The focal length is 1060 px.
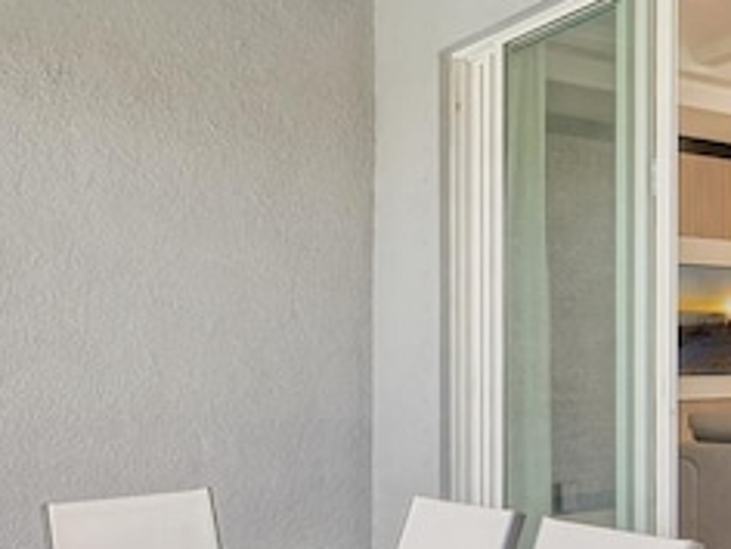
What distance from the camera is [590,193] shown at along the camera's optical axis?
135 inches

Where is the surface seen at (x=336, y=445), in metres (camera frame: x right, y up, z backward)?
(-0.11, -0.69, -4.28)

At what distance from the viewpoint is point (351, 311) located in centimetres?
437

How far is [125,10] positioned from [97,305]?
3.47 ft

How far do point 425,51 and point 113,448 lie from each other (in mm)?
1889

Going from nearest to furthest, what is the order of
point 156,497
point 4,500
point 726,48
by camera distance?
1. point 156,497
2. point 4,500
3. point 726,48

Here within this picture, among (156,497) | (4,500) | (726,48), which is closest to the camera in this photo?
(156,497)

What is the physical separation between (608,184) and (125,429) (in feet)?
6.28

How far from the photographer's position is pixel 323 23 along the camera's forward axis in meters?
4.41

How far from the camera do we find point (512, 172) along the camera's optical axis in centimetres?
385

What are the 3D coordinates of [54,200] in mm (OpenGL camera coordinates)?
(-1060, 242, -3852)

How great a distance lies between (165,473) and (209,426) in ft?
0.77

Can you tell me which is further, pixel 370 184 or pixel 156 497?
pixel 370 184

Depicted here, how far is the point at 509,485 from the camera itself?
12.3 feet

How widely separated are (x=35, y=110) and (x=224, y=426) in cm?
129

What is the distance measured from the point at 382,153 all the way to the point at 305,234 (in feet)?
1.55

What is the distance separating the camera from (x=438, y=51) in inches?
162

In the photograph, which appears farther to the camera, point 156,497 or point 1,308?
point 1,308

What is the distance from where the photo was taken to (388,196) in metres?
4.37

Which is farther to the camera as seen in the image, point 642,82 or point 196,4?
point 196,4

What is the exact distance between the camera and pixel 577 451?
3.41 m

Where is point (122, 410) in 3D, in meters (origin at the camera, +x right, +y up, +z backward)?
(-0.86, -0.50, -3.90)

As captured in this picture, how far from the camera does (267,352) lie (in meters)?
4.19
